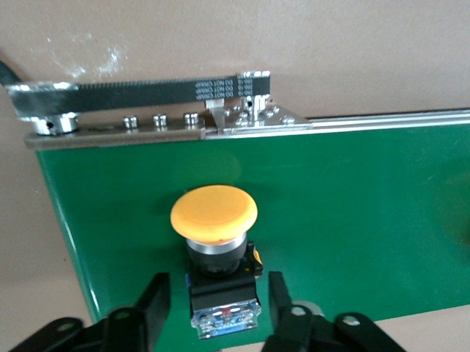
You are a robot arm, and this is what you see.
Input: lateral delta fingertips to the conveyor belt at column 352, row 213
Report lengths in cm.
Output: 7.9 cm to the right to line up with the conveyor belt at column 352, row 213.
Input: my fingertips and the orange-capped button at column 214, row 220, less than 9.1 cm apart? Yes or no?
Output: yes
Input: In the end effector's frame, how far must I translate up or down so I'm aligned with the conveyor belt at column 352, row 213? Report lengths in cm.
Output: For the arm to point straight at the conveyor belt at column 352, row 213, its up/down shift in gripper coordinates is 4.2 cm up.
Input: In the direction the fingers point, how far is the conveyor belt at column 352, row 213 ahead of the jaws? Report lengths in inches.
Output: Something like 0.3 in.
